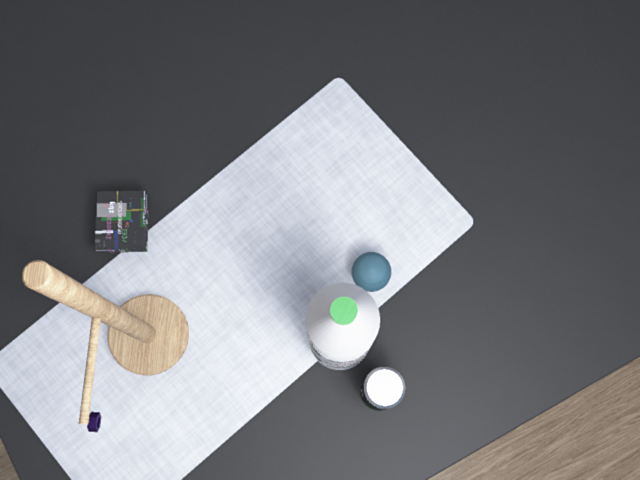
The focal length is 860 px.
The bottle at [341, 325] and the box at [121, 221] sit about 0.45 m from each other.
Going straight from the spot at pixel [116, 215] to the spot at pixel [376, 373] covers 0.45 m.
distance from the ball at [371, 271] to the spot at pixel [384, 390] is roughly 0.18 m
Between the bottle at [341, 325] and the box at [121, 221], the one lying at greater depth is the box.
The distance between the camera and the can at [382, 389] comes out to 1.09 m.
